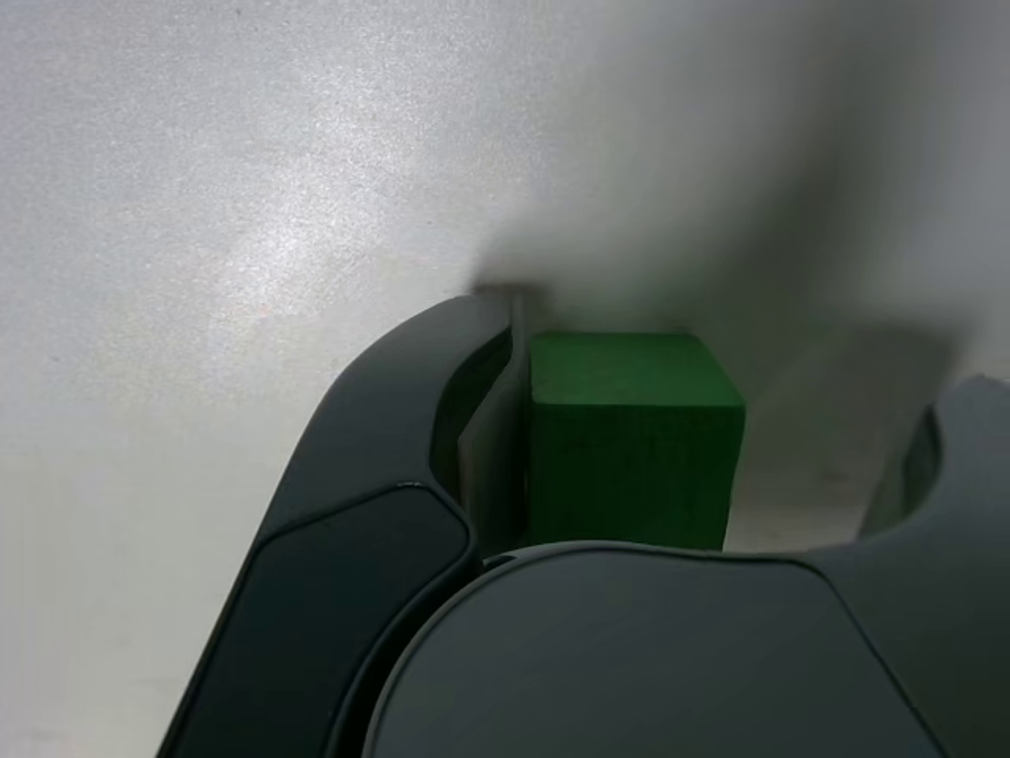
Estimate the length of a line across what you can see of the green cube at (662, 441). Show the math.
True size ~ 3.5 cm
Opposite edges: (531, 437), (740, 444)
Size in the image = sqrt((740 - 531)**2 + (444 - 437)**2) = 209 px
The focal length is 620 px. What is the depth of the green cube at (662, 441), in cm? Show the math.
Depth = focal length * true size / size in the image = 620 * 3.5 / 209 = 10.4 cm
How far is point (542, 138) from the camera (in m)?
0.123
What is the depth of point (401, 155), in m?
0.125
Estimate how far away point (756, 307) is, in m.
0.136
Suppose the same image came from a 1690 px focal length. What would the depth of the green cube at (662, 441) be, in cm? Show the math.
Depth = focal length * true size / size in the image = 1690 * 3.5 / 209 = 28.3 cm
